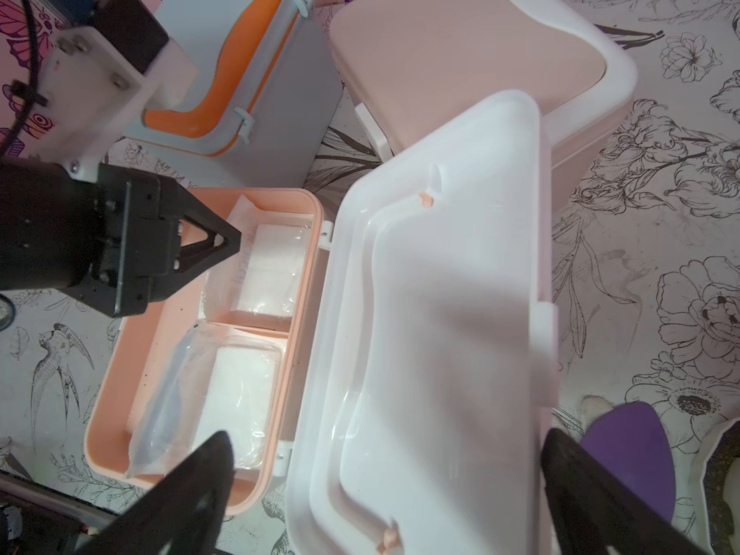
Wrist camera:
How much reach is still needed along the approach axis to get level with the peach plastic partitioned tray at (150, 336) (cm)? 16 cm
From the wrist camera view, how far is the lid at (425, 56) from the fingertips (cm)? 25 cm
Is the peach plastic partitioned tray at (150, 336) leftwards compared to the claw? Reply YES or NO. YES
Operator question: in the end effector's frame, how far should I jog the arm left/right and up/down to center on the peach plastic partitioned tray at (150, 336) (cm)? 21 cm to the left / 8 cm down
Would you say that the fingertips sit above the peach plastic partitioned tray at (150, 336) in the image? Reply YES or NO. NO
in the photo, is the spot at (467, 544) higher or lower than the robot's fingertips lower
